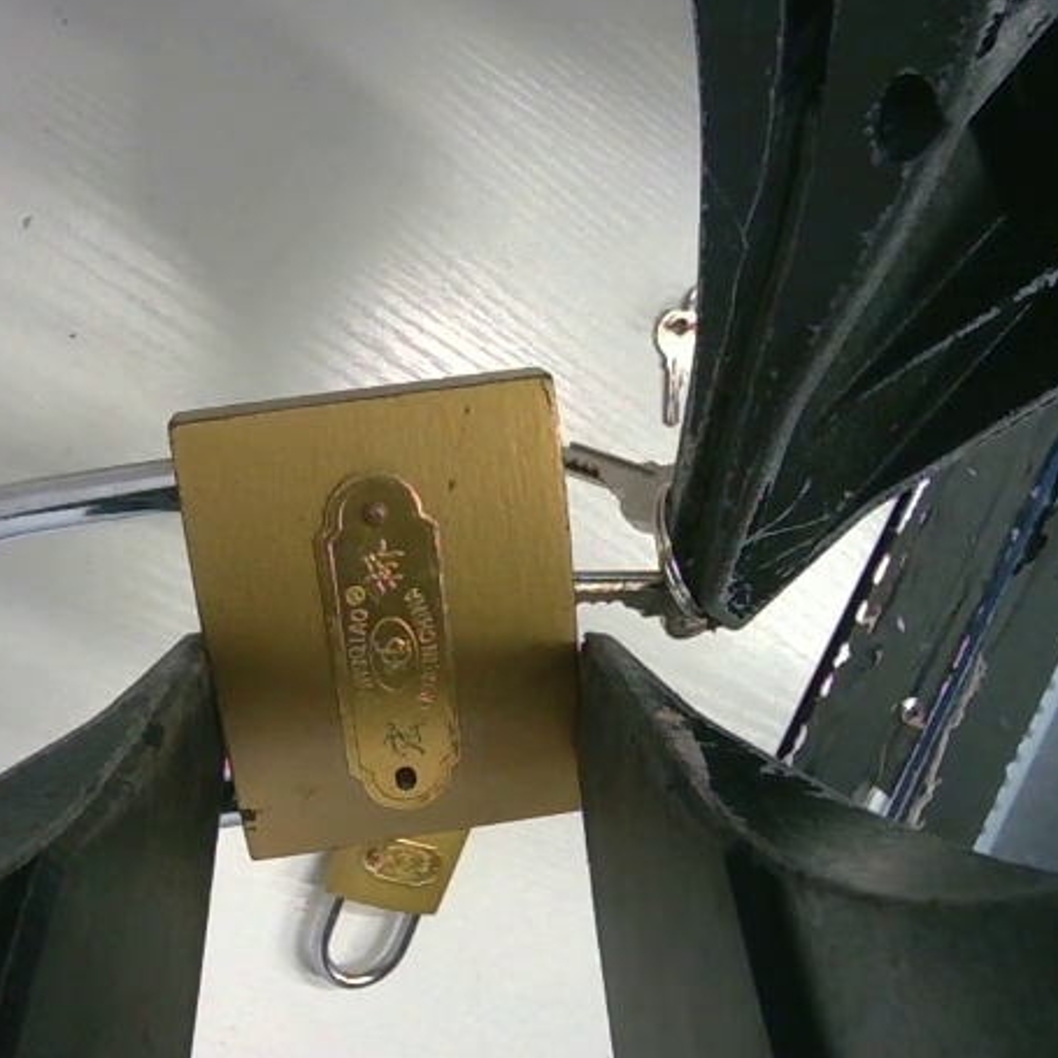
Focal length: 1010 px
The real-world width of the brass padlock at (377, 542) is close to 49mm.
The depth of the small key at (666, 340) is 302mm.
